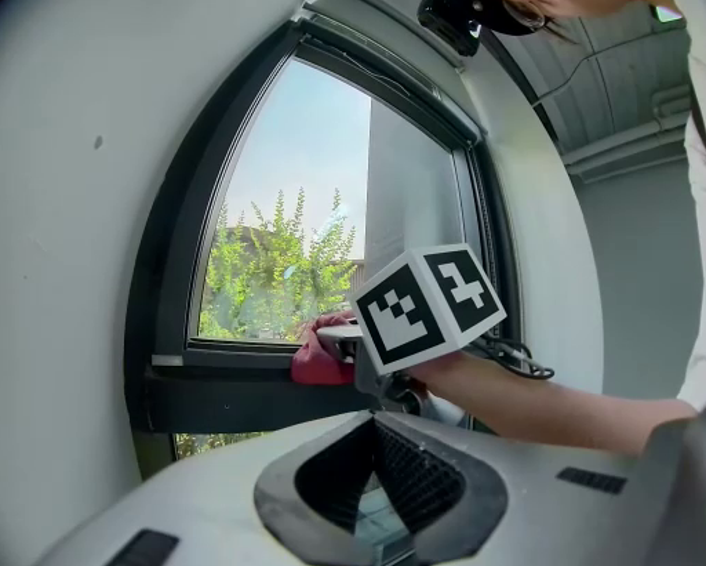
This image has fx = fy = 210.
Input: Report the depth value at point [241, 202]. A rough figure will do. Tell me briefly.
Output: Approximately 32 cm.
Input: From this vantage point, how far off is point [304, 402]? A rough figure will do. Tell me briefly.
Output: Approximately 22 cm.
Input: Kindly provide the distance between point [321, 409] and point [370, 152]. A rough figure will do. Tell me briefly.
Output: Somewhere around 59 cm.
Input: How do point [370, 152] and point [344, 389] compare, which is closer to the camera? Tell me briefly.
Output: Point [344, 389], by the look of it.
